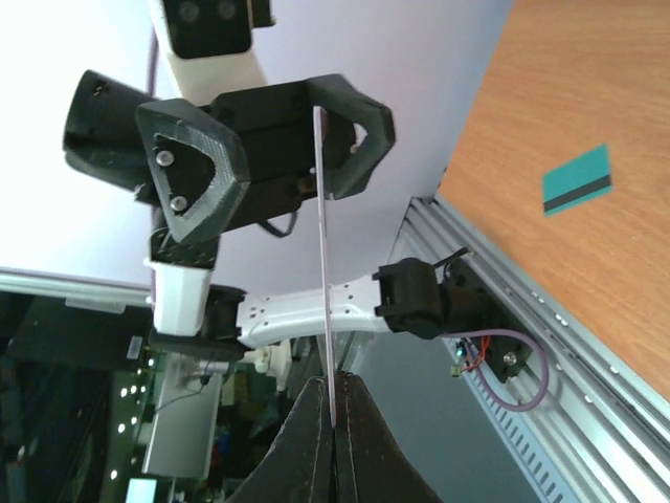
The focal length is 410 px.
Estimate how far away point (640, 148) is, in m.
0.377
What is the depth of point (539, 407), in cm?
43.5
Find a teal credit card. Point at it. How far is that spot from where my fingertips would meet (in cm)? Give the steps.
Where the fingertips would meet: at (334, 394), depth ≈ 9.5 cm
Teal credit card: at (582, 178), depth ≈ 43.3 cm
Ahead = object depth − fingertip depth = 43.3 − 9.5 = 33.8 cm
Right of the fingertips ≈ 26.5 cm
Down from the fingertips ≈ -10.8 cm
Distance = √(ahead² + right² + down²) = √(33.8² + 26.5² + (-10.8)²) = 44.3 cm
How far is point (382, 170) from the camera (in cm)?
76.8
